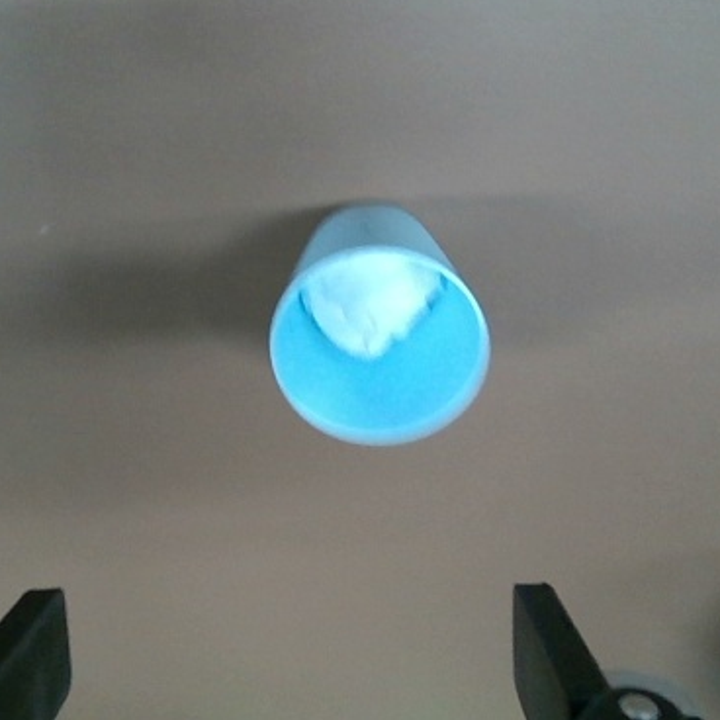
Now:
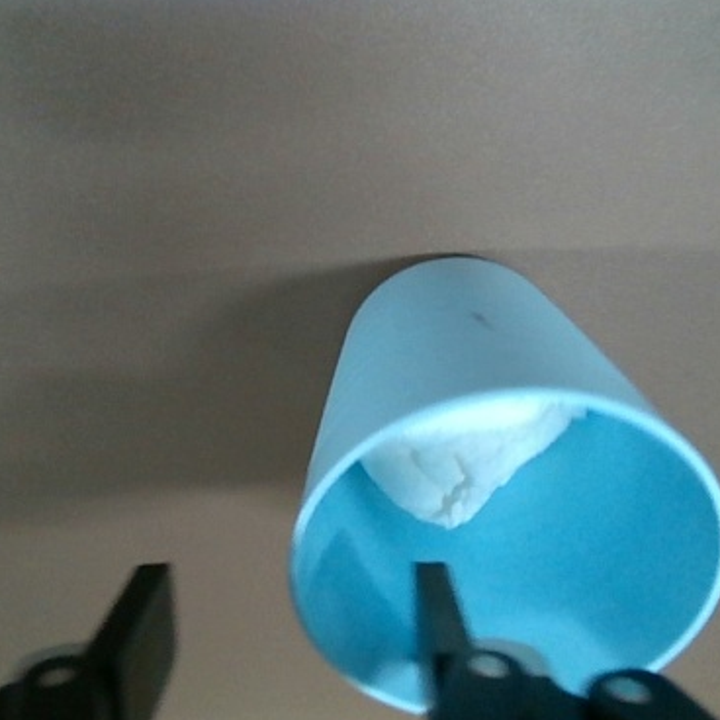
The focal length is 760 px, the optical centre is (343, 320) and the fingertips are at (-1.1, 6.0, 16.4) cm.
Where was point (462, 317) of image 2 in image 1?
[366, 227]
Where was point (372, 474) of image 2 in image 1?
[318, 320]
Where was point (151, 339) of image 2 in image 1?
[190, 253]
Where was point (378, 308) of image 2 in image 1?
[325, 226]
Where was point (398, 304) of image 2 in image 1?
[337, 223]
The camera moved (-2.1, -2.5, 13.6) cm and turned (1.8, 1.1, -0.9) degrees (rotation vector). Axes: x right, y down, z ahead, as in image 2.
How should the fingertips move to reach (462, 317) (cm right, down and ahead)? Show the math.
In image 1: (366, 227)
Lens distortion: small
With the camera's turn undone = (366, 227) rotated by (-1.8, -1.1, 0.9) degrees = (353, 251)
Disparity in x = 353 − 462 = -109 px
Pixels from centre = 353 − 343 = 10 px
Depth = (focal length × move right − pixels from centre × move ahead) / disparity = (760 × (-2.1) − 10 × 13.6) / (-109) = (-1596 − 136) / (-109) = -1732 / (-109) = 15.9 cm
Right of the camera = (x − centre x) × depth / focal length = (462 − 343) × 15.9 / 760 = 2.5 cm
Down from the camera = (y − centre y) × depth / focal length = (317 − 320) × 15.9 / 760 = -0.1 cm
Offset = (right, down, depth) − fingertips = (2.5, -0.1, 15.9) − (-1.1, 6.0, 16.4) = (3.6, -6.1, -0.5) cm
Would closing now pinch that exact spot? no
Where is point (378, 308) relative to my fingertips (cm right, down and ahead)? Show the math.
In image 1: (325, 226)
Lens distortion: small
With the camera's turn undone = (325, 226) rotated by (-1.8, -1.1, 0.9) degrees = (312, 250)
Disparity in x = 312 − 378 = -66 px
Pixels from centre = 312 − 343 = -31 px
Depth = (focal length × move right − pixels from centre × move ahead) / disparity = (760 × (-2.1) − (-31) × 13.6) / (-66) = (-1596 − (-421.6)) / (-66) = -1174.4 / (-66) = 17.8 cm
Right of the camera = (x − centre x) × depth / focal length = (378 − 343) × 17.8 / 760 = 0.8 cm
Down from the camera = (y − centre y) × depth / focal length = (308 − 320) × 17.8 / 760 = -0.3 cm
Offset = (right, down, depth) − fingertips = (0.8, -0.3, 17.8) − (-1.1, 6.0, 16.4) = (1.9, -6.3, 1.4) cm
Would closing now pinch that exact spot? no
